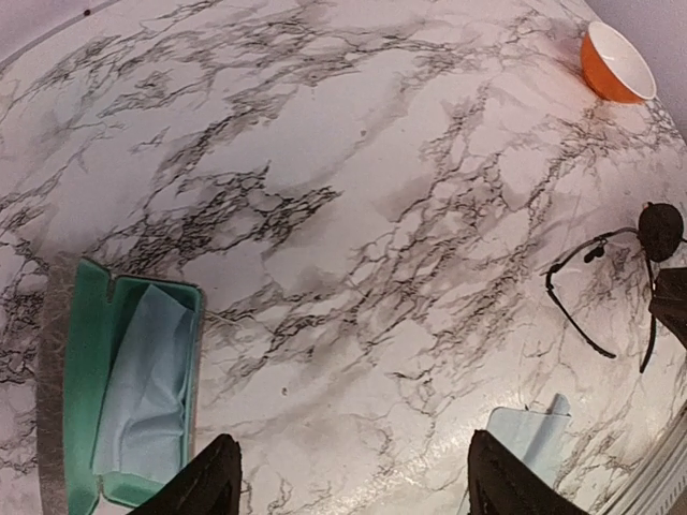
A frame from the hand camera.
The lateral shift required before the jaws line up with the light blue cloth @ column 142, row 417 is 0.137 m left.
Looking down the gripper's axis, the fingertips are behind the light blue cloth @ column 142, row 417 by 0.074 m.
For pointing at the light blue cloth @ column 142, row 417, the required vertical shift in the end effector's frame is down.
